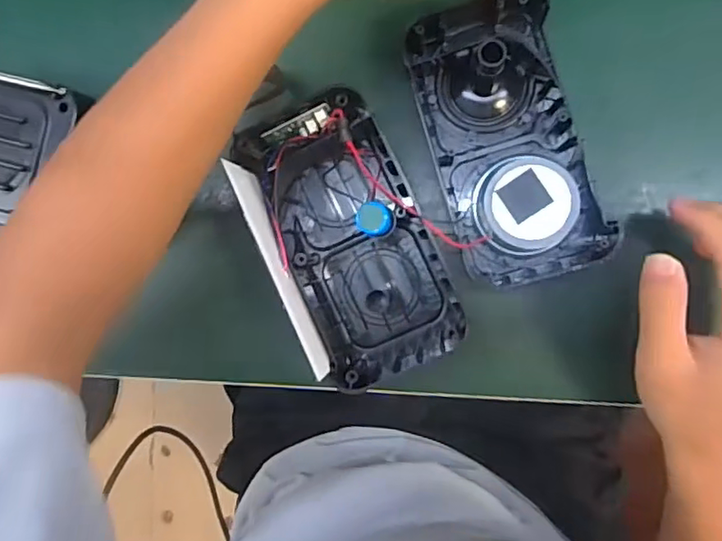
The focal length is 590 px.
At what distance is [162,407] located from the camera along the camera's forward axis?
121.1 centimetres

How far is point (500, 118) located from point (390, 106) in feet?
0.25

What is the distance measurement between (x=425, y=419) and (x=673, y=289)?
1.035 ft

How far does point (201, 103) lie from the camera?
268mm

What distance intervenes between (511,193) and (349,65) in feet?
0.49

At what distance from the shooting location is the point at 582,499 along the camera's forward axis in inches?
21.86

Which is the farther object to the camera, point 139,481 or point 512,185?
point 139,481

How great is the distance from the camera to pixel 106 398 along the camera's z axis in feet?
3.99

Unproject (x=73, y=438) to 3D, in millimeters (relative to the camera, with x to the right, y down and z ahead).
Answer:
(-121, 71, 249)

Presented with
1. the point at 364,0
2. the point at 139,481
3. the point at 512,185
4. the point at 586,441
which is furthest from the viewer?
the point at 139,481

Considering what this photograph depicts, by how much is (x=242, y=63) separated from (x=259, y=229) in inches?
4.14

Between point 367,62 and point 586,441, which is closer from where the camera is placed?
point 367,62

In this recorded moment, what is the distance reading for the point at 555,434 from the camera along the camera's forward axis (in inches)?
22.33

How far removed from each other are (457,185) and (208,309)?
207 millimetres

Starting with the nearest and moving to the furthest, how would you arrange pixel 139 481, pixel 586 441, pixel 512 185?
pixel 512 185
pixel 586 441
pixel 139 481

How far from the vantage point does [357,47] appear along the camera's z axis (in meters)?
0.40

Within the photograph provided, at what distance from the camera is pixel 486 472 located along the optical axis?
539mm

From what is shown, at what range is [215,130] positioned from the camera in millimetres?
286

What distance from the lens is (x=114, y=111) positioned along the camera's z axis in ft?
0.88

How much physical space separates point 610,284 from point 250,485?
383 millimetres

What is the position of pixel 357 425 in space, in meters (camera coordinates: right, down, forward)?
(-0.004, 0.154, 0.597)

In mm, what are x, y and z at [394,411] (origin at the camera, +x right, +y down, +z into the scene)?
(33, 138, 590)

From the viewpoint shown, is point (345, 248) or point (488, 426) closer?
point (345, 248)
